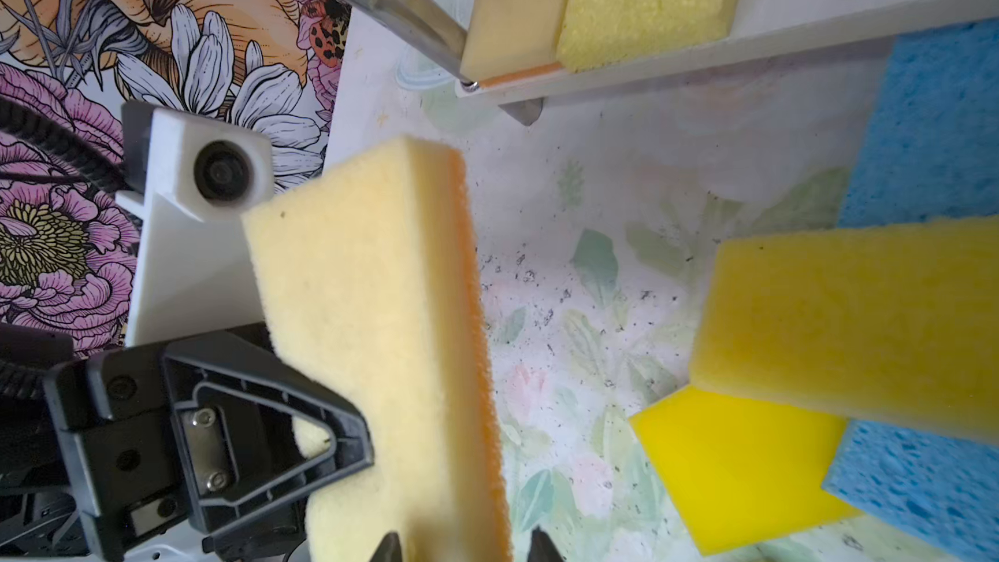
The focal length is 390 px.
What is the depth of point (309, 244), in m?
0.10
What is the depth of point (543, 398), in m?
0.29
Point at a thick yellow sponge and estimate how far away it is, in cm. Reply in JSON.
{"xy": [861, 322], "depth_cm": 14.4}
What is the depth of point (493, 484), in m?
0.09
